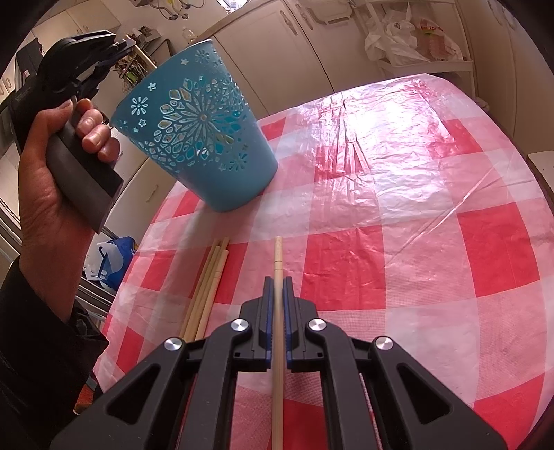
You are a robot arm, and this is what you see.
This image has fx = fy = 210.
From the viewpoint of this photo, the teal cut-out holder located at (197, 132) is 15.1 centimeters away.
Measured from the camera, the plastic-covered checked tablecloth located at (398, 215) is 12.8 centimeters away.
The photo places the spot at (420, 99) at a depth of 17.7 centimeters.
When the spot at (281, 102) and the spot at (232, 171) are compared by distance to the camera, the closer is the spot at (232, 171).
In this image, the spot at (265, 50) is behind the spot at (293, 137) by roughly 44.8 centimeters.
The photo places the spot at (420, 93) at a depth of 18.2 centimeters.
